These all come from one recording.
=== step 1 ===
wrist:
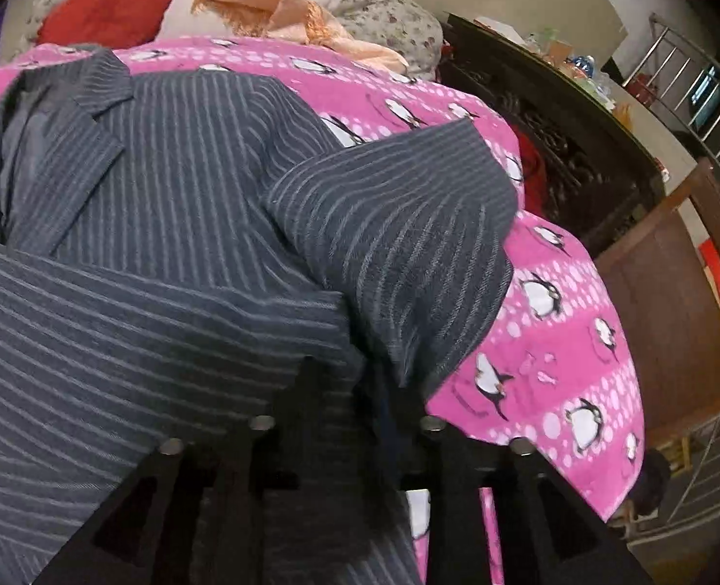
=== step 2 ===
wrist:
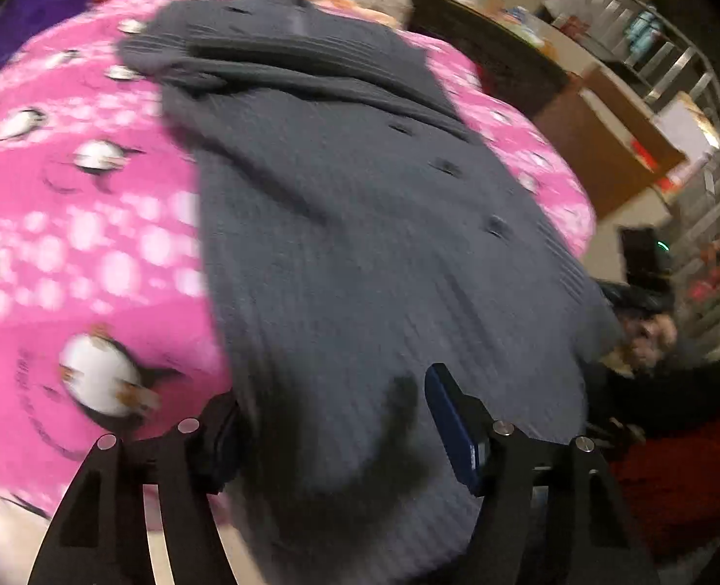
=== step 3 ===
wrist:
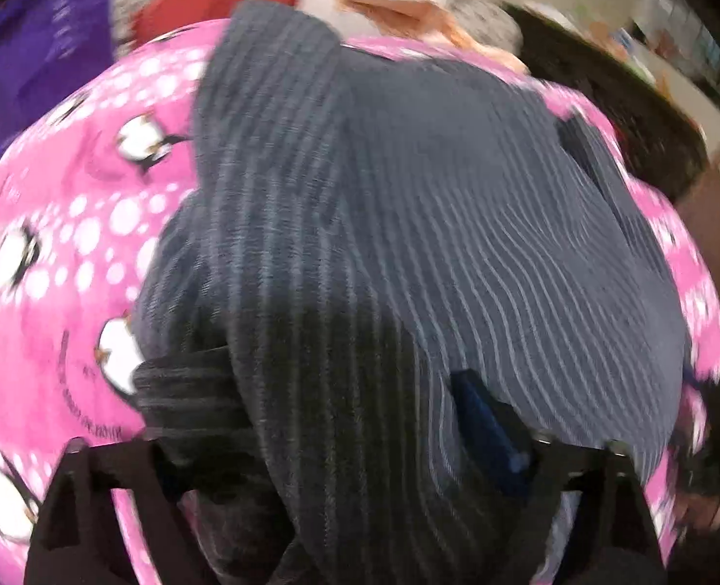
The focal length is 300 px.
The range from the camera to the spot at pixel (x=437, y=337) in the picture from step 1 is 0.117 m.
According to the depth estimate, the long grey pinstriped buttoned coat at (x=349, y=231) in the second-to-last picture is 0.171 m from the camera.
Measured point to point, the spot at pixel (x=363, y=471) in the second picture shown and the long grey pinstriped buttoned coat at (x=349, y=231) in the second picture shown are 0.126 m apart.
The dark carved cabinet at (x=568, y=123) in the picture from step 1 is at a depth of 0.538 m.
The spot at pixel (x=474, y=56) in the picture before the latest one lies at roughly 0.866 m from the camera.
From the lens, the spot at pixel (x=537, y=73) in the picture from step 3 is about 0.793 m away.
